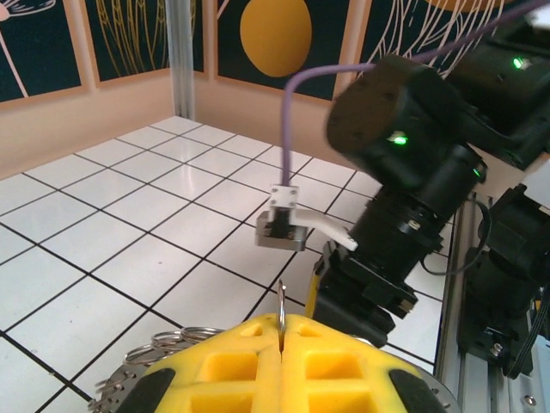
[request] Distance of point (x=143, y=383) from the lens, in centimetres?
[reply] 6
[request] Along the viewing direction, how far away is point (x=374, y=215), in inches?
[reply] 10
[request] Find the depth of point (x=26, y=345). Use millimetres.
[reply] 333
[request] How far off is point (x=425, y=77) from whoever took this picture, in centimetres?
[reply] 19
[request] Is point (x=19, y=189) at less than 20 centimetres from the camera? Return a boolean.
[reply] false
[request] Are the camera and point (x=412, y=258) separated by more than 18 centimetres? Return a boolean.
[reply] true
